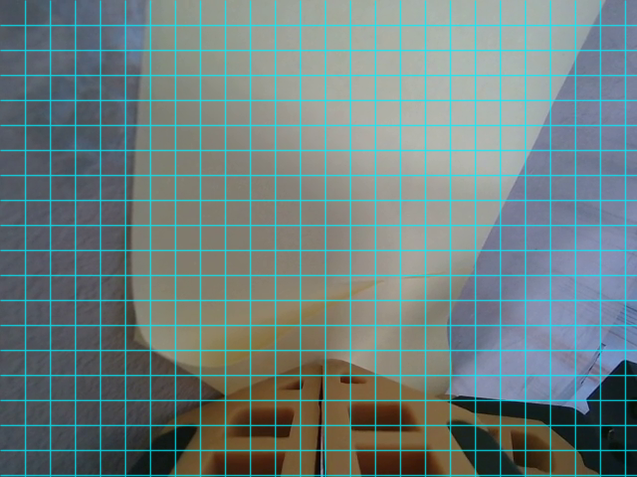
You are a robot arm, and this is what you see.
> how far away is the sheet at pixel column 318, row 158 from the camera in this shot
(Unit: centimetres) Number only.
6.5
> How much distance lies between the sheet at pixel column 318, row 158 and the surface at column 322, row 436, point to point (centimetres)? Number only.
4.6
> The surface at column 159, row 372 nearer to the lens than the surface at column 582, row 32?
yes
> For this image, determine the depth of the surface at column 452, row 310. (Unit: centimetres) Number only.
13.0
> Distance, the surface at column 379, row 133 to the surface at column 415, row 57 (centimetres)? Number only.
1.5
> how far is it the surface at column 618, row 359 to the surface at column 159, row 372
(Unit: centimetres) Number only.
71.2
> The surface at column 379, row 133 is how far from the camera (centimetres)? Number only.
7.1
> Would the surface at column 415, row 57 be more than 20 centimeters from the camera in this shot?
no
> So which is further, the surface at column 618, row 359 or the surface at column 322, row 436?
surface at column 618, row 359
